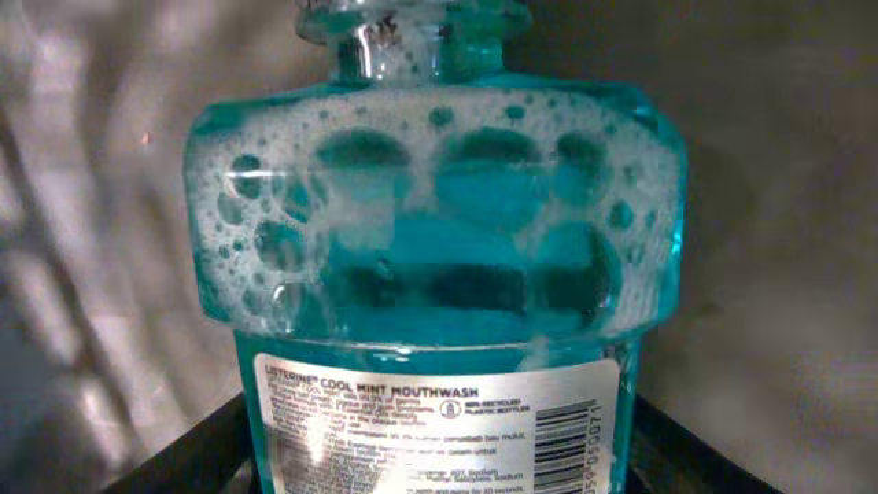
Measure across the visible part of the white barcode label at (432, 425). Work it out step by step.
Physical size ≈ 5.0 cm
Opposite edges: (265, 423), (612, 429)
Size in pixels = √((612 − 265)² + (429 − 423)²) = 347 px
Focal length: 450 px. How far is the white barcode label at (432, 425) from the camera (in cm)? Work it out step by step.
Depth = focal length × physical size ÷ size in pixels = 450 × 5.0 ÷ 347 = 6.5 cm
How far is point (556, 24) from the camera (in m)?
0.086
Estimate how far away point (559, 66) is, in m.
0.088
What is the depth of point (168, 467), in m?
0.061
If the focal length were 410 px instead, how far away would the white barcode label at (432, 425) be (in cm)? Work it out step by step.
Depth = focal length × physical size ÷ size in pixels = 410 × 5.0 ÷ 347 = 5.9 cm
